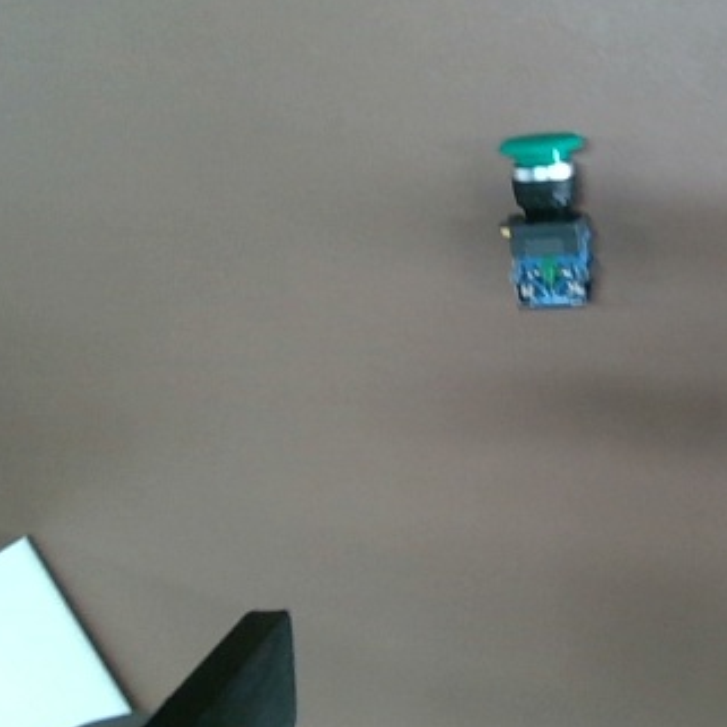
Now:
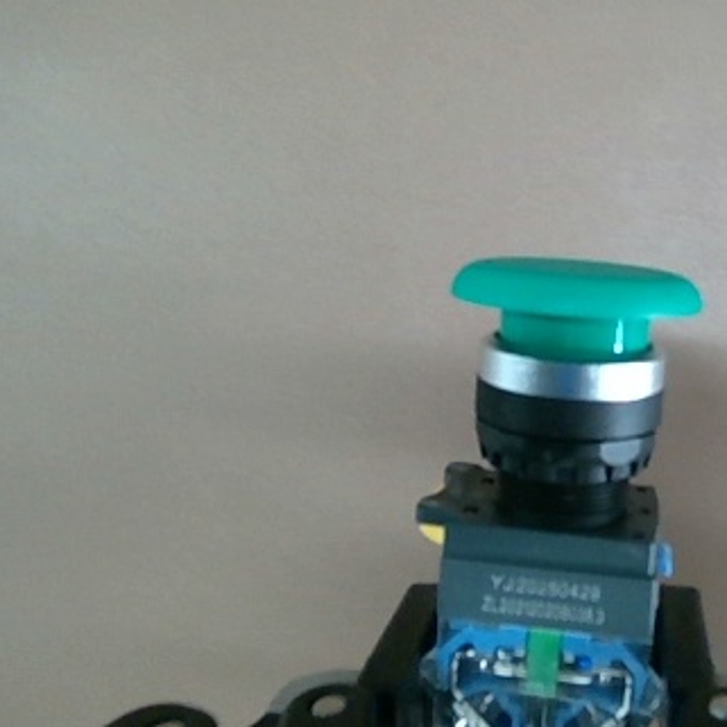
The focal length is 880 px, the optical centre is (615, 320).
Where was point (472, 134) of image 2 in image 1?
out of view
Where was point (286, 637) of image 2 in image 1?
[178, 245]
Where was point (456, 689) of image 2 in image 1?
moved
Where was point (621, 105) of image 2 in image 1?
out of view
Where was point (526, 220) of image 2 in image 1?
out of view
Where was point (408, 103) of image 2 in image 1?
out of view
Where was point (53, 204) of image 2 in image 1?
out of view
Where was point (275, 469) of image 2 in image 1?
[152, 134]
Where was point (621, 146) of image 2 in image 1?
out of view
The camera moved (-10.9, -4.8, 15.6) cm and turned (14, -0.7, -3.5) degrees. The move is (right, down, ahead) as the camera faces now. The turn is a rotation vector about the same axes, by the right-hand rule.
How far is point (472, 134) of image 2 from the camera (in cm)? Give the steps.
Match in image 1: out of view, so can't triangulate
Depth ≈ 28.5 cm
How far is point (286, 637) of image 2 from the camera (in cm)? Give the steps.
Match in image 1: (178, 245)
Lens distortion: small
With the camera's turn undone = (178, 245) rotated by (-14, 0.7, 3.5) degrees = (188, 435)
Shift in y = 435 - 637 = -202 px
Pixels from centre = 435 - 320 = 115 px
Depth = (focal length · move down - pixels from centre · move ahead) / shift = (880 · (-4.8) - 115 · 15.6) / (-202) = (-4224 - 1794) / (-202) = -6018 / (-202) = 29.8 cm
